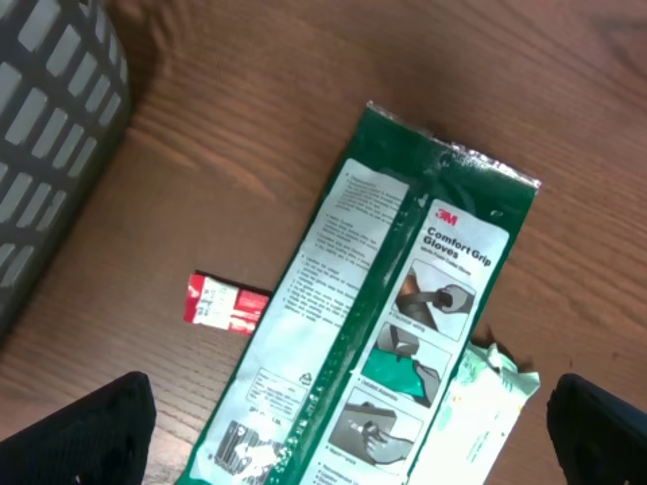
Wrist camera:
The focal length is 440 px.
Q: Which way and how far, horizontally and vertically, to line the fingers up with the package at <325, 411>?
A: 15 millimetres left and 150 millimetres down.
Q: how much left or right till im lined up with the small red packet
A: 86 millimetres left.
Q: Along the approach vector, what's the offset from the TCP to the small red packet?
A: 188 millimetres.
Q: Teleop check — nudging the hand 230 millimetres forward, would it still be short of the package at <325, 411>?
A: No.
